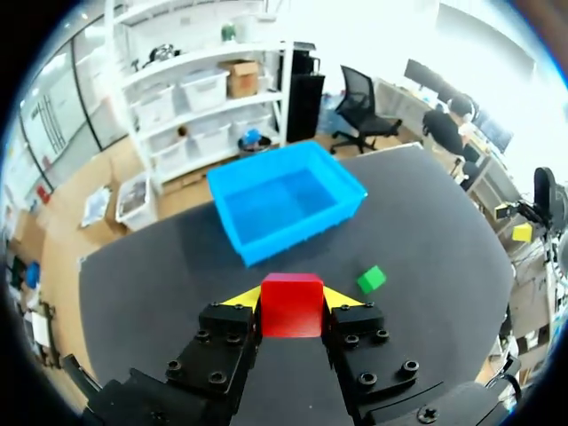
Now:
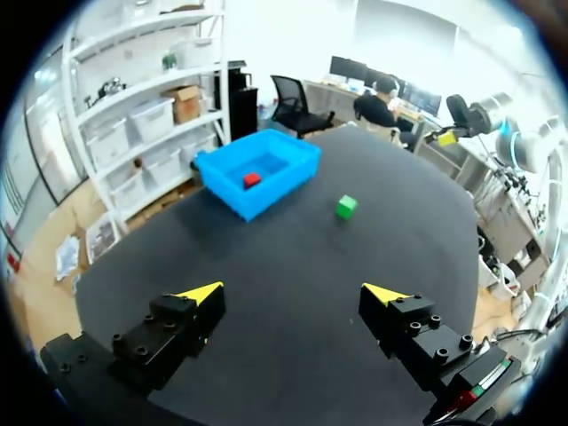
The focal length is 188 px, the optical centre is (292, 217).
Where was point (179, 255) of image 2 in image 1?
[171, 280]
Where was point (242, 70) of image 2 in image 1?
[311, 53]
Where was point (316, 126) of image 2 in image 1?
[380, 131]
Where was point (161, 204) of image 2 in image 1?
[202, 174]
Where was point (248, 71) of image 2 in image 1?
[316, 56]
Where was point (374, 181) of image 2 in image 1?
[420, 240]
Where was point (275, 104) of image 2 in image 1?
[342, 96]
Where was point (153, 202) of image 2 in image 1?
[194, 171]
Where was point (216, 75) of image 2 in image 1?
[281, 55]
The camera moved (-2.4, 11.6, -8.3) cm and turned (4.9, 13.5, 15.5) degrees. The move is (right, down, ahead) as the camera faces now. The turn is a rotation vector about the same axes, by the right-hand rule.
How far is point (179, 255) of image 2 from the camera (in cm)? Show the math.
Same point in image 1: (171, 280)
Lens distortion: too large to triangulate
Depth ≈ 27.1 cm
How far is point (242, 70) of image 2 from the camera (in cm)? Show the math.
Same point in image 1: (311, 53)
Lens distortion: too large to triangulate
Depth ≈ 156.0 cm
